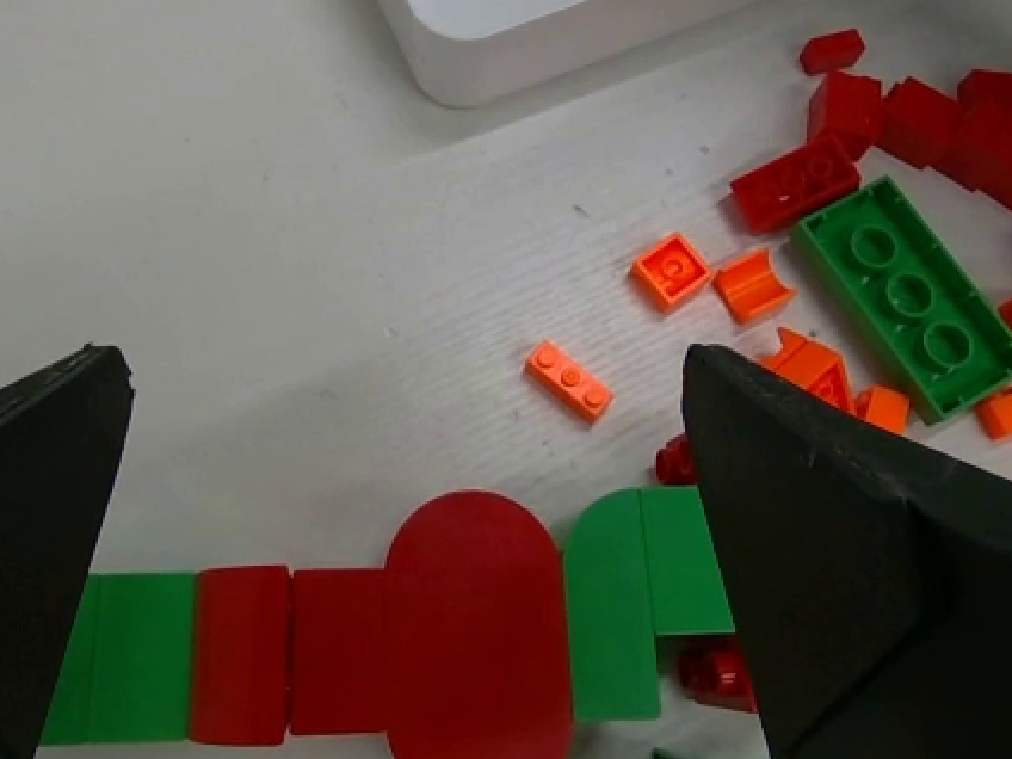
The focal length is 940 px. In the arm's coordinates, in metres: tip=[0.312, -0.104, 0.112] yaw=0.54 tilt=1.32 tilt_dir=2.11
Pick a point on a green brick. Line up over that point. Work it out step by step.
Green brick: at (869, 244)
Going straight down, the gripper lands at: (420, 491)
Gap right in the image ~ 0.127 m
Gap up in the image ~ 0.065 m
Image right, in the arm's axes = (cos(yaw), sin(yaw)) = (cos(0.54), sin(0.54)) = (0.858, 0.514)
Image up, in the arm's axes = (-sin(yaw), cos(yaw)) = (-0.514, 0.858)
Move = gap right * image right + gap up * image up = 0.127 * (0.858, 0.514) + 0.065 * (-0.514, 0.858) = (0.076, 0.121) m
New position = tip + move = (0.312, -0.104) + (0.076, 0.121) = (0.388, 0.017) m
Distance to move = sqrt(0.076**2 + 0.121**2) = 0.143 m
Lined up to begin with (within 0.02 m)? 0.143 >= 0.02, so no
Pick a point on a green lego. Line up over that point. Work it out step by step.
Green lego: at (614, 674)
Going straight down, the gripper lands at: (420, 491)
Gap right in the image ~ 0.041 m
Gap up in the image ~ -0.046 m
Image right, in the arm's axes = (cos(yaw), sin(yaw)) = (cos(0.54), sin(0.54)) = (0.858, 0.514)
Image up, in the arm's axes = (-sin(yaw), cos(yaw)) = (-0.514, 0.858)
Move = gap right * image right + gap up * image up = 0.041 * (0.858, 0.514) + (-0.046) * (-0.514, 0.858) = (0.059, -0.018) m
New position = tip + move = (0.312, -0.104) + (0.059, -0.018) = (0.371, -0.122) m
Distance to move = sqrt(0.059**2 + (-0.018)**2) = 0.062 m
Lined up to begin with (within 0.02 m)? 0.062 >= 0.02, so no
